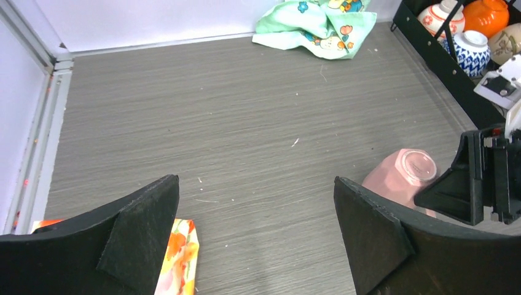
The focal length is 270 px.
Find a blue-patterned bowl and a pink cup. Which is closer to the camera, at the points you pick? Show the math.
Blue-patterned bowl: pixel (471, 46), depth ≈ 55.2 cm
Pink cup: pixel (406, 172), depth ≈ 34.9 cm
Compare the depths: 34.9 < 55.2
Closer: pink cup
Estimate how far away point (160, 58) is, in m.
0.61
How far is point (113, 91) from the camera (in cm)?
54.8
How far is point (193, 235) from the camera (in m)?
0.38
